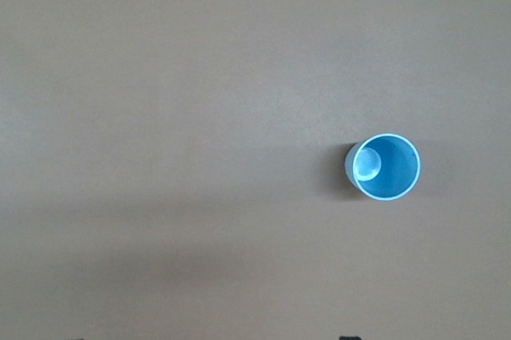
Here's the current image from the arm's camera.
In reality, the light-blue cup is 9.2 cm wide.
The camera sees the light-blue cup at a depth of 59.9 cm.
